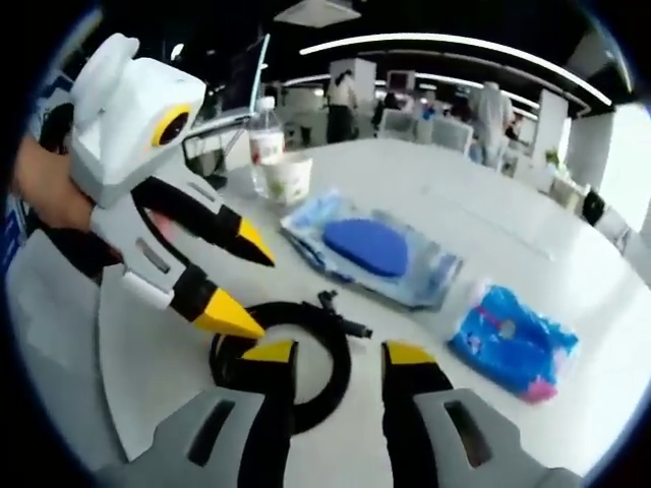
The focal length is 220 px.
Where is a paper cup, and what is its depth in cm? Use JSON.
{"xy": [288, 175], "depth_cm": 27.4}
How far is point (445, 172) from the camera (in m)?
0.540
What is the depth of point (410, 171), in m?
0.512
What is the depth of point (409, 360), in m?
0.082
